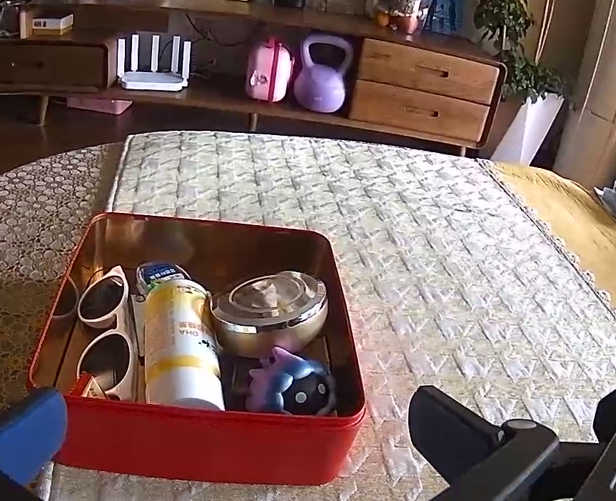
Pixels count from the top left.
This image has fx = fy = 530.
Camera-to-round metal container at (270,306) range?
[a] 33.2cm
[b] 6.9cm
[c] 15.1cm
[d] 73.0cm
[a]
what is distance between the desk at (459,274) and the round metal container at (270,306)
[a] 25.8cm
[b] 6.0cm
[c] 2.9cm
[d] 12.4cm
[a]
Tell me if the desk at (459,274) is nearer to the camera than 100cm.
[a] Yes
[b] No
[a]
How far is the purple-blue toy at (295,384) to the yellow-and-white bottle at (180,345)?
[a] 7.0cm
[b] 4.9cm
[a]
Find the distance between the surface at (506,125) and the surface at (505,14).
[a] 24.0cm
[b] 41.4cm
[b]
